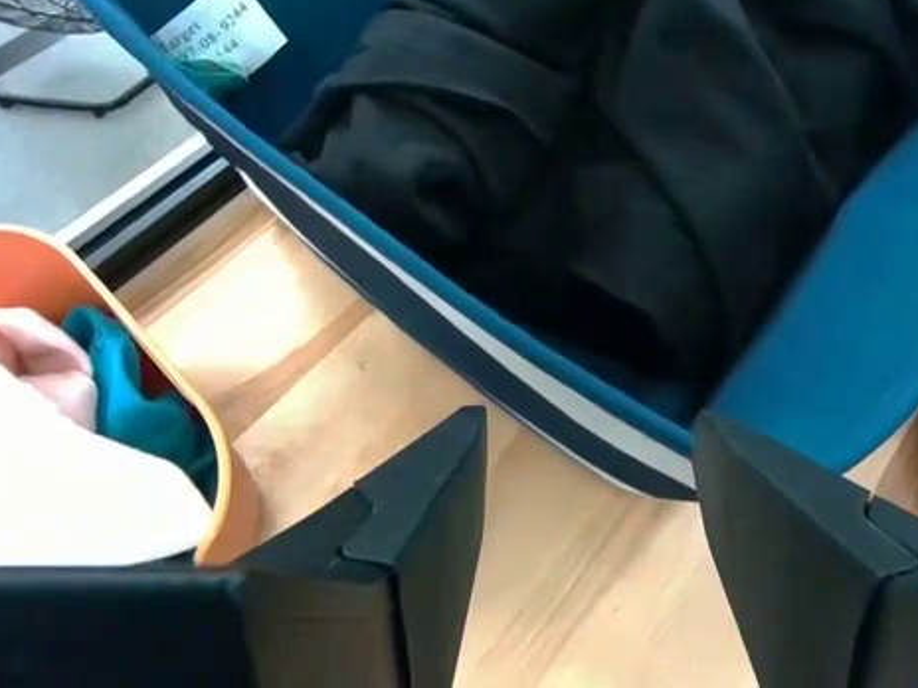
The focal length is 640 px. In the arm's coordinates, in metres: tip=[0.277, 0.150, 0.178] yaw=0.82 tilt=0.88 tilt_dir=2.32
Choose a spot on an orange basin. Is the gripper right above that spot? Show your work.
Orange basin: at (0, 269)
Where the gripper would land: (525, 600)
Error right in the image ≈ -0.193 m
Error up in the image ≈ 0.097 m
Image right, in the arm's axes = (cos(yaw), sin(yaw)) = (cos(0.82), sin(0.82)) = (0.682, 0.731)
Image up, in the arm's axes = (-sin(yaw), cos(yaw)) = (-0.731, 0.682)
Move = error right × image right + error up × image up = -0.193 × (0.682, 0.731) + 0.097 × (-0.731, 0.682) = (-0.203, -0.075) m
Target = tip + move = (0.277, 0.150) + (-0.203, -0.075) = (0.074, 0.075) m
Length of the move = √((-0.203)² + (-0.075)²) = 0.216 m
Lined up (within 0.02 m)? 0.216 ≥ 0.02, so no
